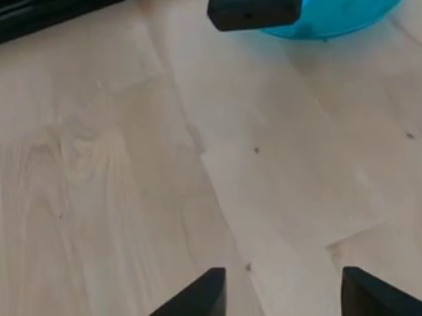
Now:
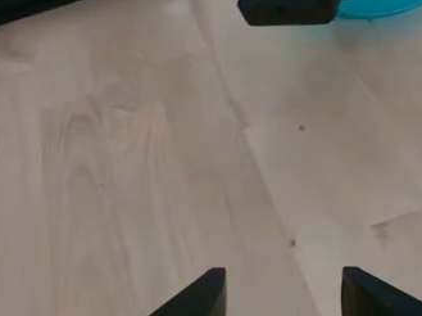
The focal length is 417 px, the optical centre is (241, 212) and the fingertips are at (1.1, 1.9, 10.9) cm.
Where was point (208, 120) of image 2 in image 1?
[166, 146]
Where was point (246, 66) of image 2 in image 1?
[205, 90]
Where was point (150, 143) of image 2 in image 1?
[109, 171]
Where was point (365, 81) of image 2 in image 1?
[321, 101]
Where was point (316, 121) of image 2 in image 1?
[272, 143]
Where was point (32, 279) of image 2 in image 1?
out of view
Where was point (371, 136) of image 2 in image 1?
[325, 156]
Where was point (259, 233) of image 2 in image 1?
[216, 258]
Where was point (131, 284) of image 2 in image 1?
[89, 314]
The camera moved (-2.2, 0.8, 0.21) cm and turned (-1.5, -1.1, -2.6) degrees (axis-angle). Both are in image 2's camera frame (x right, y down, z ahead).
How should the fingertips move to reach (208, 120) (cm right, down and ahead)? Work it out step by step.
Same point in image 1: (166, 146)
Lens distortion: small
Corrected for the turn = (166, 146) rotated by (1.5, 1.1, 2.6) degrees = (177, 132)
Shift in x = 177 − 208 = -31 px
Pixels from centre = 177 − 241 = -64 px
Depth = (focal length × move right − pixels from centre × move ahead) / shift = (417 × (-2.2) − (-64) × 0.21) / (-31) = (-917.4 − (-13.44)) / (-31) = -903.96 / (-31) = 29.2 cm
Right of the camera = (x − centre x) × depth / focal length = (208 − 241) × 29.2 / 417 = -2.3 cm
Down from the camera = (y − centre y) × depth / focal length = (120 − 212) × 29.2 / 417 = -6.4 cm
From the fingertips = (right, down, depth) − fingertips = (-2.3, -6.4, 29.2) − (1.1, 1.9, 10.9) = (-3.4, -8.3, 18.3) cm
Would closing now pinch that exact spot? no
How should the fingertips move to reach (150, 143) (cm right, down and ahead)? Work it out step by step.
Same point in image 1: (109, 171)
Lens distortion: small
Corrected for the turn = (109, 171) rotated by (1.5, 1.1, 2.6) degrees = (120, 154)
Shift in x = 120 − 150 = -30 px
Pixels from centre = 120 − 241 = -121 px
Depth = (focal length × move right − pixels from centre × move ahead) / shift = (417 × (-2.2) − (-121) × 0.21) / (-30) = (-917.4 − (-25.41)) / (-30) = -891.99 / (-30) = 29.7 cm
Right of the camera = (x − centre x) × depth / focal length = (150 − 241) × 29.7 / 417 = -6.5 cm
Down from the camera = (y − centre y) × depth / focal length = (143 − 212) × 29.7 / 417 = -4.9 cm
From the fingertips = (right, down, depth) − fingertips = (-6.5, -4.9, 29.7) − (1.1, 1.9, 10.9) = (-7.6, -6.8, 18.8) cm
Would closing now pinch that exact spot? no
